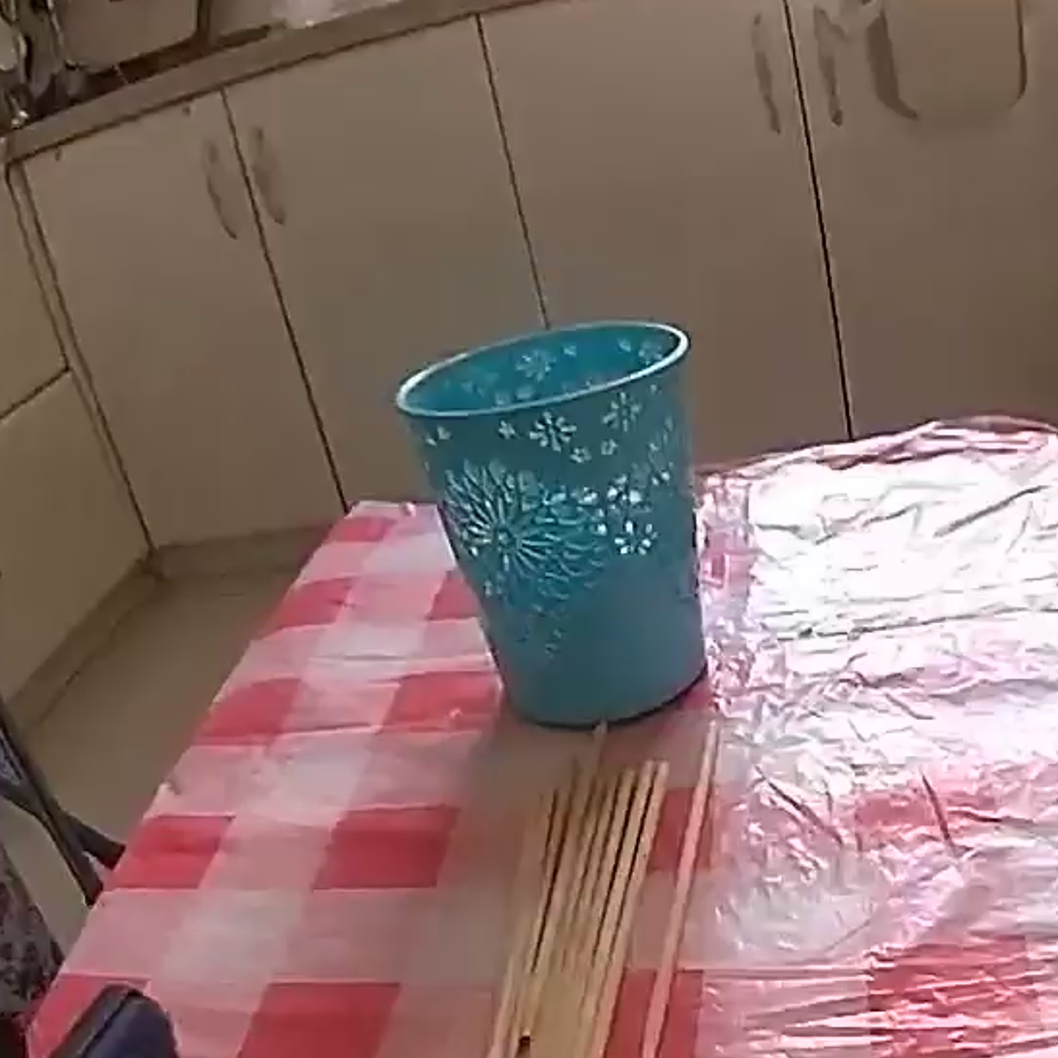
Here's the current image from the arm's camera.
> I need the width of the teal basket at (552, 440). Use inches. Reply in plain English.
Something like 4.3 inches.
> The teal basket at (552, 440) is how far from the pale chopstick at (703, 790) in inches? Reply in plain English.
Close to 6.2 inches.
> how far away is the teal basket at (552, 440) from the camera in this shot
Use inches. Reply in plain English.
Looks like 18.6 inches.
